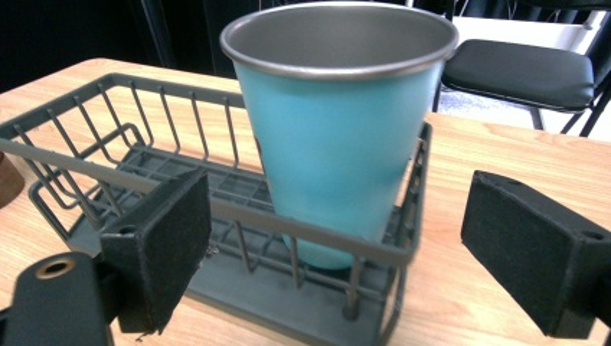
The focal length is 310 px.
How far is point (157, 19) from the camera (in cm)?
128.7
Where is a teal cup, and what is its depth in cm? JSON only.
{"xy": [337, 61], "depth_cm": 16.0}
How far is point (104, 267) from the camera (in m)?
0.061
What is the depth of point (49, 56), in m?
1.060
